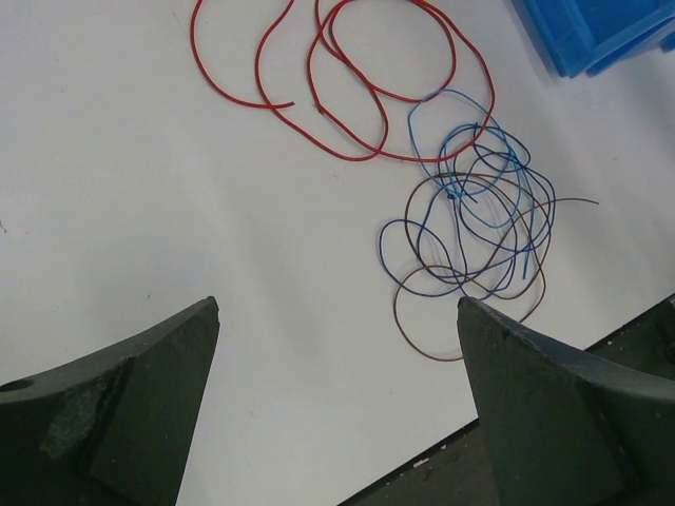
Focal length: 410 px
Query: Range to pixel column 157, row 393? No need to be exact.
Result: About 10 cm.
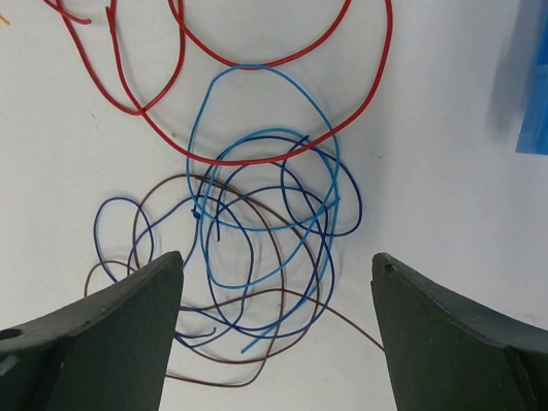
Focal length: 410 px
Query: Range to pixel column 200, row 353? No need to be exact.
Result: About 31 cm.
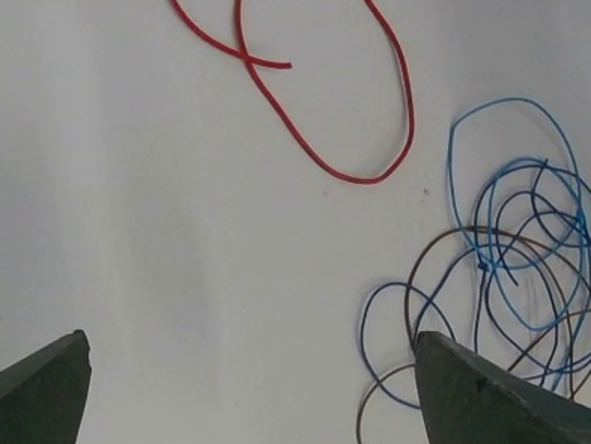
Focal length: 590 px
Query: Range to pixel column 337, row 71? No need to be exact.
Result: About 36 cm.
